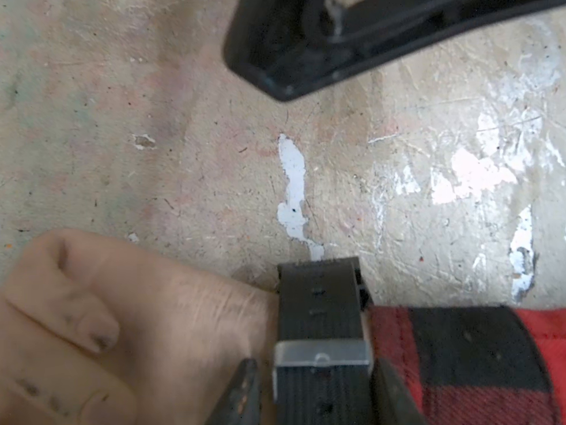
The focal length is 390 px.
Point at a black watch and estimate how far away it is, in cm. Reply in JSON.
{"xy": [322, 320], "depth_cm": 9.7}
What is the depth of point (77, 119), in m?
0.171
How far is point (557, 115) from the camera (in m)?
0.167
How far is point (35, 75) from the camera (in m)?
0.175
